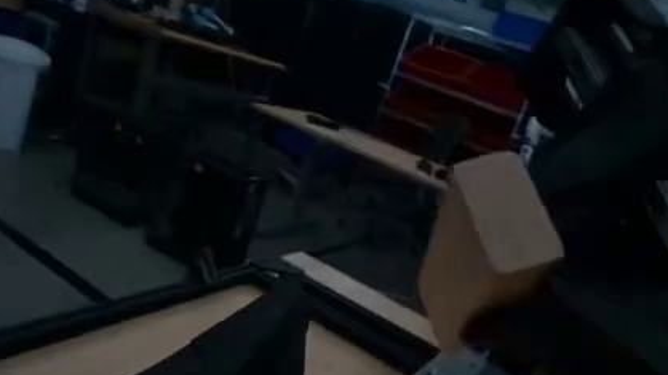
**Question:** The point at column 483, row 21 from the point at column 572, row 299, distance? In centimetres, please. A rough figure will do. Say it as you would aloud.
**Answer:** Four hundred eighty centimetres

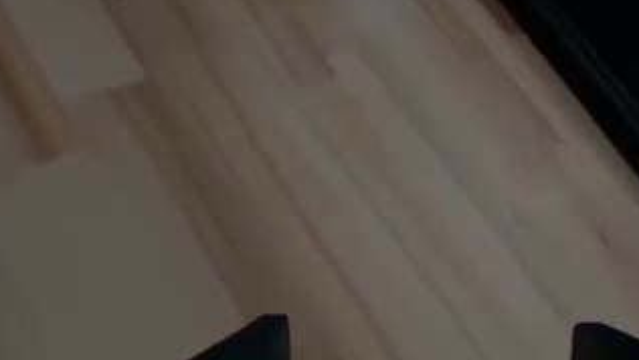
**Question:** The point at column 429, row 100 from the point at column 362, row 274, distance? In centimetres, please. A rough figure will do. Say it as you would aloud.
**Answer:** Twelve centimetres

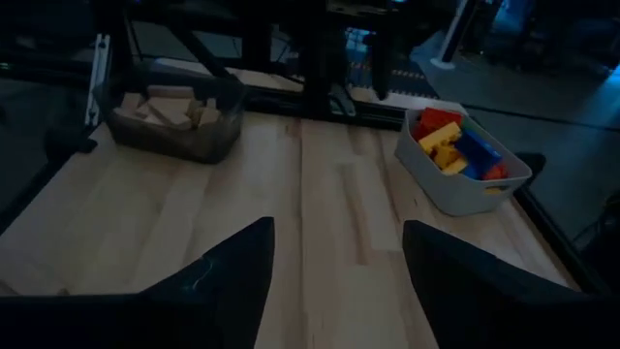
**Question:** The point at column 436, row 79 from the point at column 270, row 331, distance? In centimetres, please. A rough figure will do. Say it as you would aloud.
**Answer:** Three hundred sixty-one centimetres

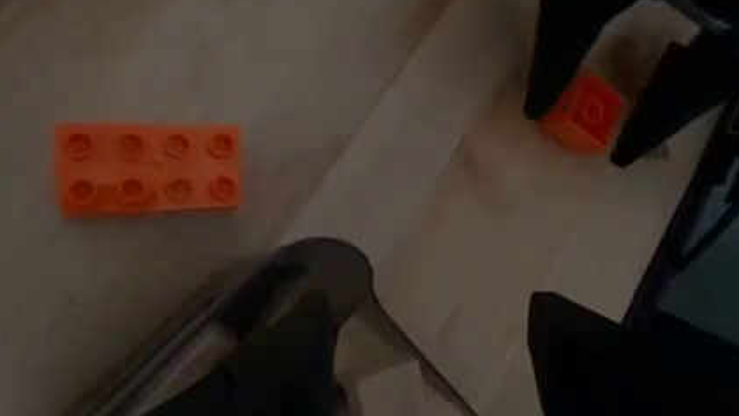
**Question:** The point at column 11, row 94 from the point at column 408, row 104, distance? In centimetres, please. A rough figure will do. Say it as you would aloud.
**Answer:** Sixteen centimetres

